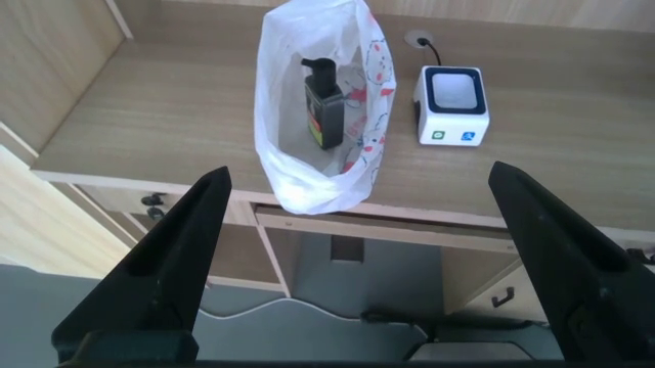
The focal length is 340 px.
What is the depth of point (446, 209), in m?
0.474
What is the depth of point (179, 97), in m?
0.594
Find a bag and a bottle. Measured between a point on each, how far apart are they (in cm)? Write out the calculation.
Bag: pixel (321, 180), depth ≈ 40.3 cm
Bottle: pixel (321, 88), depth ≈ 45.0 cm
Offset across the image ≈ 12.4 cm
Depth offset = 45.0 − 40.3 = 4.7 cm
Straight-line distance = √(offset across the image² + depth offset²) = √(12.4² + 4.7²) = 13.3 cm
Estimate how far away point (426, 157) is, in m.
0.523
